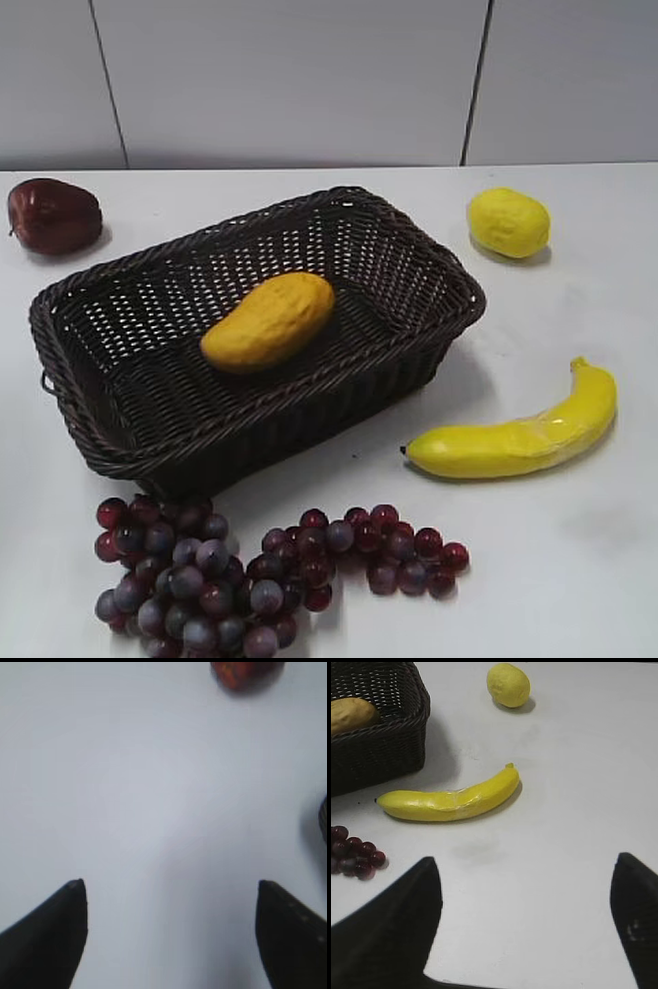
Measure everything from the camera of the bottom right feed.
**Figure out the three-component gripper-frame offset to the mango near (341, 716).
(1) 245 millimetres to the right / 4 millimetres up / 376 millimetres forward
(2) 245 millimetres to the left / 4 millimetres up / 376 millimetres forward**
(2)

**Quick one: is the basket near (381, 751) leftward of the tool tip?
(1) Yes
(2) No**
(1)

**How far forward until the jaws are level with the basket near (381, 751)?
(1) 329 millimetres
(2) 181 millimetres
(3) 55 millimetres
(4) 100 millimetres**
(1)

